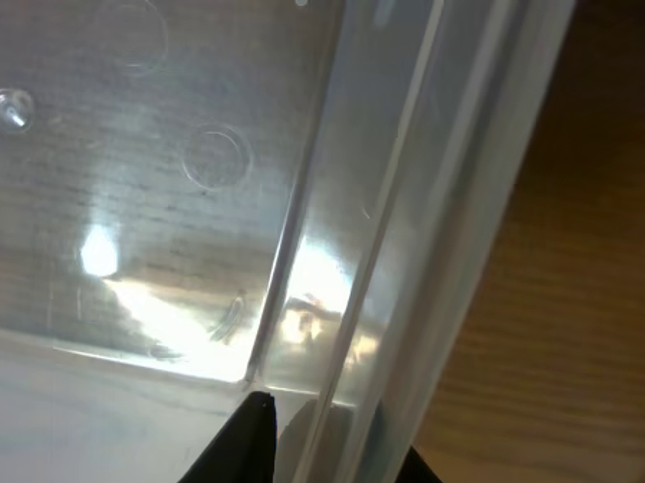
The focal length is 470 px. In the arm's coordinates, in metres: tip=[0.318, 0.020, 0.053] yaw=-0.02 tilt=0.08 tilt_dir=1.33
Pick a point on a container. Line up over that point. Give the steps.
Container: at (180, 189)
Spot straight below the gripper: (298, 289)
Gap right in the picture ≈ -0.037 m
Gap up in the picture ≈ 0.035 m
Picture right, in the arm's axes = (cos(yaw), sin(yaw)) = (cos(-0.02), sin(-0.02)) = (1.000, -0.020)
Picture up, in the arm's axes = (-sin(yaw), cos(yaw)) = (0.020, 1.000)
Move = gap right · picture right + gap up · picture up = -0.037 · (1.000, -0.020) + 0.035 · (0.020, 1.000) = (-0.036, 0.036) m
New position = tip + move = (0.318, 0.020) + (-0.036, 0.036) = (0.282, 0.056) m
Distance to move = √((-0.036)² + 0.036²) = 0.051 m
Lined up already (within 0.02 m)? 0.051 ≥ 0.02, so no
